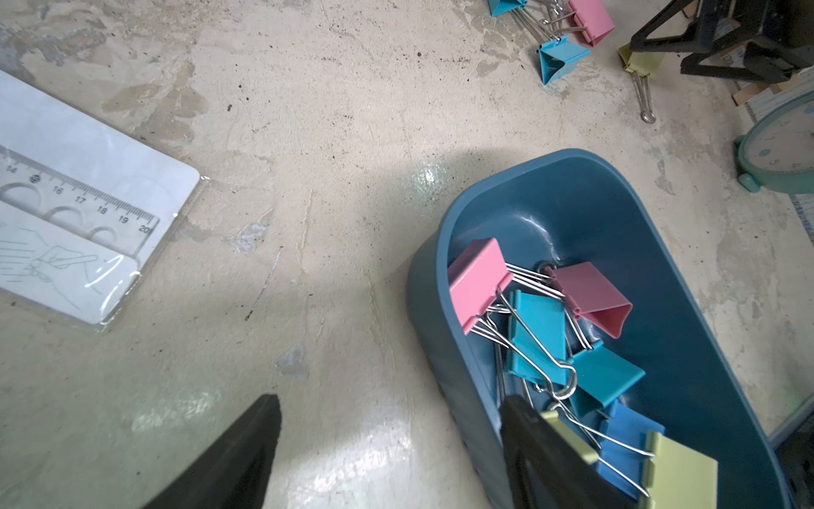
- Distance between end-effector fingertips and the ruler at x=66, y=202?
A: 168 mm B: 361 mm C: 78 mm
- A
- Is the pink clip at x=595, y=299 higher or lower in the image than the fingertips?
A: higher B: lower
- A
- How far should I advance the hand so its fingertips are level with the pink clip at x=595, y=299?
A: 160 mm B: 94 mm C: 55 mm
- B
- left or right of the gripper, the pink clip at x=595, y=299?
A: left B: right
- B
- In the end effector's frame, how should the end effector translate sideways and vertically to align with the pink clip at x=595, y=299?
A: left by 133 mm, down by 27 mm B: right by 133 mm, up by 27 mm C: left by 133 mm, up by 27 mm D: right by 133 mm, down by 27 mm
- D
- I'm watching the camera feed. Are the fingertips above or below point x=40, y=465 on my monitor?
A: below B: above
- B
